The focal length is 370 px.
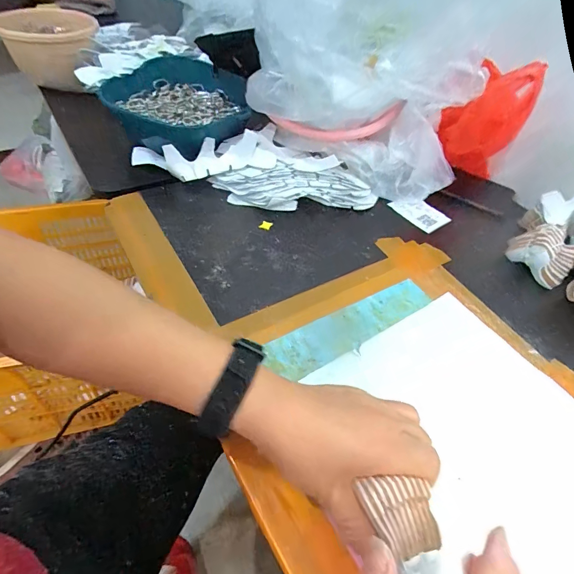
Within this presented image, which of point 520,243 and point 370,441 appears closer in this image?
point 370,441

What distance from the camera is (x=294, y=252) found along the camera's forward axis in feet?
1.604

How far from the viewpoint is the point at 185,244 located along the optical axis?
0.485 metres

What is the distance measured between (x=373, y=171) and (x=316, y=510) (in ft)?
1.528

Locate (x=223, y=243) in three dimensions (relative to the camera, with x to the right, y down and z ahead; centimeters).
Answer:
(-8.3, -5.7, 48.2)

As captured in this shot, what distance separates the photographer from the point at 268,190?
0.539m

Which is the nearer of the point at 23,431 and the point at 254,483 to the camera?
the point at 254,483

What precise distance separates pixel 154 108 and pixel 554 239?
0.606 metres

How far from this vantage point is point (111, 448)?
1.553 feet

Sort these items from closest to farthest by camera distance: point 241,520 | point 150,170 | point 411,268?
point 411,268
point 150,170
point 241,520

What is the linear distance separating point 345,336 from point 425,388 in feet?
0.312

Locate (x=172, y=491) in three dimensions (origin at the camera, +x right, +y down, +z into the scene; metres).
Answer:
(-0.151, 0.269, 0.486)

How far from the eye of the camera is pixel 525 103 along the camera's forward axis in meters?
0.485

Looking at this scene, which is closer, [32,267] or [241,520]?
[32,267]

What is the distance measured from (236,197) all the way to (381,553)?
452 mm

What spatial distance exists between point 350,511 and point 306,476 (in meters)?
0.037

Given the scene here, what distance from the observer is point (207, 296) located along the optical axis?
421 millimetres

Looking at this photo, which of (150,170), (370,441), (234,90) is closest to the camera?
(370,441)

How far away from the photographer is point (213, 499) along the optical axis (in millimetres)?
893

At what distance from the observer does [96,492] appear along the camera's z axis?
1.420 feet

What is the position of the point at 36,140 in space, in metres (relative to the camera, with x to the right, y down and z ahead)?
(-1.016, -0.592, 1.497)

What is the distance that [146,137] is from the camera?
23.01 inches

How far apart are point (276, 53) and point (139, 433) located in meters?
0.536
